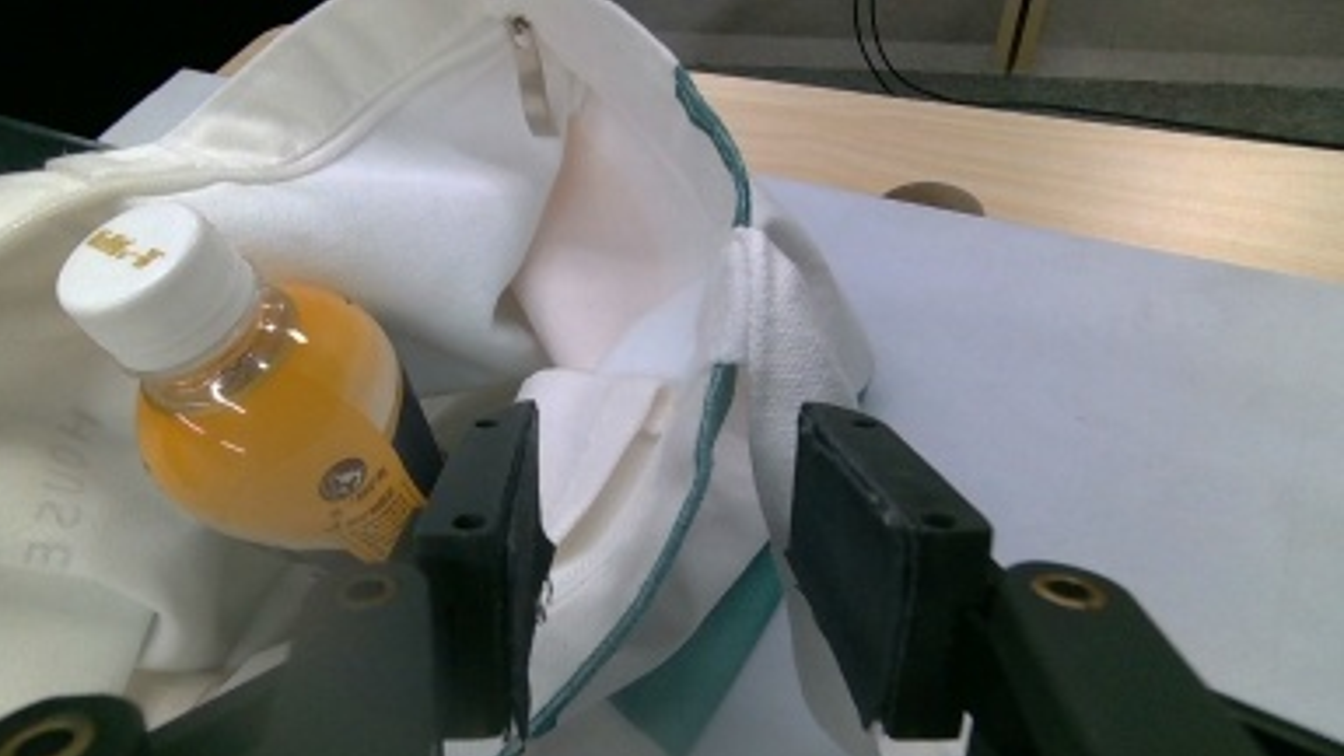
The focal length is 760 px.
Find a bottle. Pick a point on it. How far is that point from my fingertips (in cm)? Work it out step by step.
Where the fingertips would meet: pixel (661, 460), depth ≈ 11.2 cm
Bottle: pixel (285, 435), depth ≈ 15.7 cm
Forward = object depth - fingertip depth = 15.7 - 11.2 = 4.5 cm
Right of the fingertips ≈ -7.4 cm
Down from the fingertips ≈ -0.2 cm
Straight-line distance = sqrt(forward^2 + right^2 + down^2) = sqrt(4.5^2 + (-7.4)^2 + (-0.2)^2) = 8.7 cm
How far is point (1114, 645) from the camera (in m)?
0.06
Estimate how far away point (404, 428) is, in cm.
18.0
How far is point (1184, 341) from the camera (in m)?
0.27
